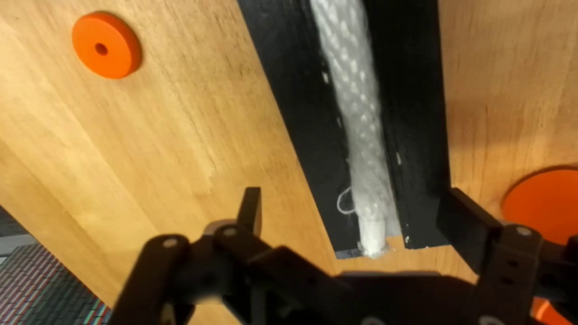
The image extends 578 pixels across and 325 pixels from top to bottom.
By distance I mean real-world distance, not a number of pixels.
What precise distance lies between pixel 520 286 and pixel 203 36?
183 mm

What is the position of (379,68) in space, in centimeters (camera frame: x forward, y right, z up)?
(12.7, 3.4, 3.7)

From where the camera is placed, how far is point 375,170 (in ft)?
0.478

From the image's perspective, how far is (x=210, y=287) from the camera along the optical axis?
0.114 metres

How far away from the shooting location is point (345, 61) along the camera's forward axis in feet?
0.397

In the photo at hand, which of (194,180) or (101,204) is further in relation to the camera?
(101,204)

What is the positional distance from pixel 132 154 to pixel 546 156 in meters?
0.284

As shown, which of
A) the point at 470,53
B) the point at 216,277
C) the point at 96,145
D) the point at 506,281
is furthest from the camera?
the point at 96,145

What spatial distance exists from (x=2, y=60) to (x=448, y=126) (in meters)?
0.290

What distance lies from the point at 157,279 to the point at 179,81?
0.491 feet

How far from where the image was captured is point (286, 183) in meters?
0.250

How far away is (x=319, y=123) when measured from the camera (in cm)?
14.6

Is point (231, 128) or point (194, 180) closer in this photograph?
point (231, 128)

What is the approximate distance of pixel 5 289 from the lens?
119.0 centimetres

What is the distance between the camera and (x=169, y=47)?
0.645 feet

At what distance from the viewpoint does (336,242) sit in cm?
18.8

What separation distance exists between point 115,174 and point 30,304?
3.827ft

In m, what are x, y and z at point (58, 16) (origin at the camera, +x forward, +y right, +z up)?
(0.194, -0.136, 0.086)

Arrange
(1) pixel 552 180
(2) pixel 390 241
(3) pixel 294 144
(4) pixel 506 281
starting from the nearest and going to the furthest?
(4) pixel 506 281, (3) pixel 294 144, (1) pixel 552 180, (2) pixel 390 241

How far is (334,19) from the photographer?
113 millimetres

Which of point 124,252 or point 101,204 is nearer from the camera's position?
point 101,204

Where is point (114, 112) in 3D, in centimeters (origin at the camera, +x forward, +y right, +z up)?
(23.1, -12.2, 3.6)

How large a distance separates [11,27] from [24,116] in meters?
0.068
